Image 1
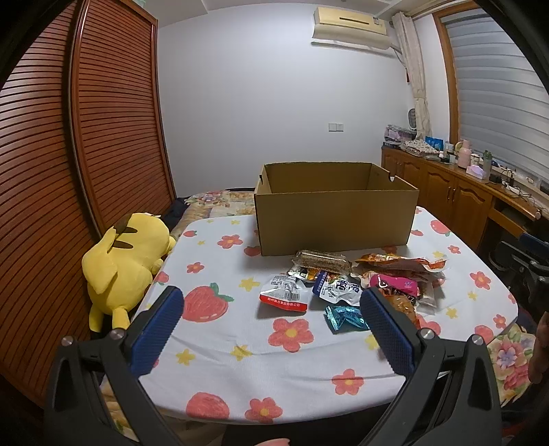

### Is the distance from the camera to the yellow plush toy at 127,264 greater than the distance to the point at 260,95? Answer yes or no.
no

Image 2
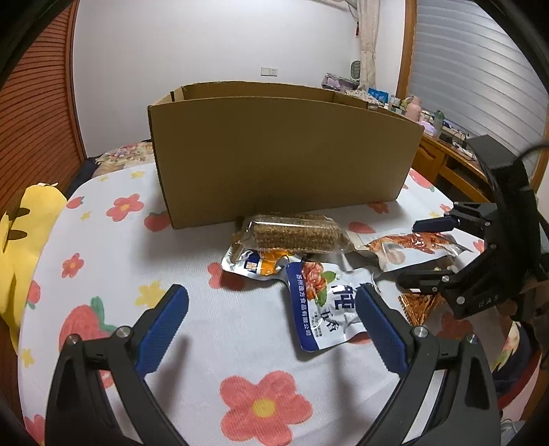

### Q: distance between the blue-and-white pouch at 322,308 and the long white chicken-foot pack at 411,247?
approx 12.1 cm

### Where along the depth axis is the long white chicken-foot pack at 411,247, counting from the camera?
Estimated at 17.9 cm.

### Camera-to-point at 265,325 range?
It's about 13.6 cm away.

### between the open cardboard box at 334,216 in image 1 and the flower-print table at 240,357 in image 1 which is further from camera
the open cardboard box

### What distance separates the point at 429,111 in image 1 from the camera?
The point at 429,111 in image 1 sits about 151.1 cm away.

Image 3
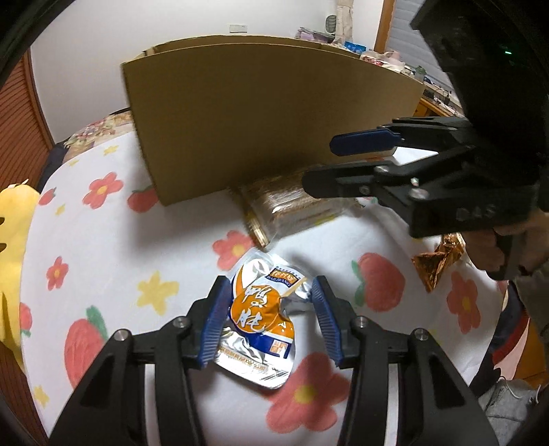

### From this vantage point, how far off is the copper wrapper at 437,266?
14.3 cm, roughly.

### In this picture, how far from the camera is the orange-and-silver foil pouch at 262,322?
10.6 cm from the camera.

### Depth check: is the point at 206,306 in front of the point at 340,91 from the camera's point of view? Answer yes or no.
yes

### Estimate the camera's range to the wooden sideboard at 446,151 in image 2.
Roughly 90.9 cm from the viewpoint.

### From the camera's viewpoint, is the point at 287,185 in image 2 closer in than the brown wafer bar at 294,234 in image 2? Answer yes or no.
no

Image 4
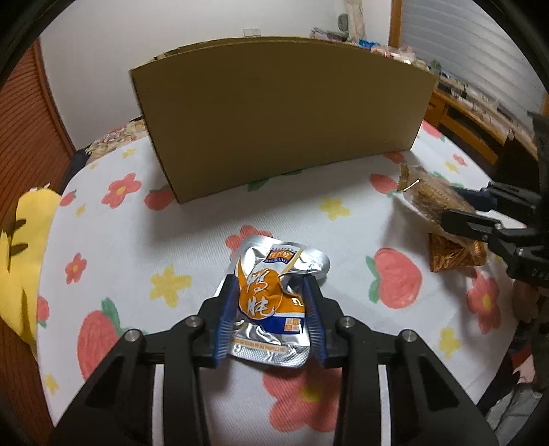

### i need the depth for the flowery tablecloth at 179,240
15.3 cm or so.

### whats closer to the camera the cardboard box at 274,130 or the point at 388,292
The point at 388,292, it seems.

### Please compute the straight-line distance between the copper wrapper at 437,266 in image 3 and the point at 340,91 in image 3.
I get 17.3 cm.

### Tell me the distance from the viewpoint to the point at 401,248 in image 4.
Maybe 14.7 cm.

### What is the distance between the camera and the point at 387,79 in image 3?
It's roughly 14.2 cm from the lens.

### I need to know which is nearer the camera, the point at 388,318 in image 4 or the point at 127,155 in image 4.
Should be the point at 388,318 in image 4.

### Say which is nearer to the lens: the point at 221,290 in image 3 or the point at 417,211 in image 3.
That's the point at 417,211 in image 3.

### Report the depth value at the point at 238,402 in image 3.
Approximately 8.8 cm.

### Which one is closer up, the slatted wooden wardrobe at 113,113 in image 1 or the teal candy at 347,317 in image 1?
The teal candy sits closer.

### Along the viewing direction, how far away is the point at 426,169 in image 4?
21.6 cm or so.

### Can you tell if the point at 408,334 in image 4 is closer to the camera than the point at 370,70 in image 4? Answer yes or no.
yes

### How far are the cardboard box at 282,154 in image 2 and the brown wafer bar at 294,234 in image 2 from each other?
Roughly 7.0 cm.

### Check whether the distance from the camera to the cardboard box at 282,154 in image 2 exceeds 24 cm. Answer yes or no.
no

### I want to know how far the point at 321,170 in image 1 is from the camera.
I'd estimate 53.9 cm.

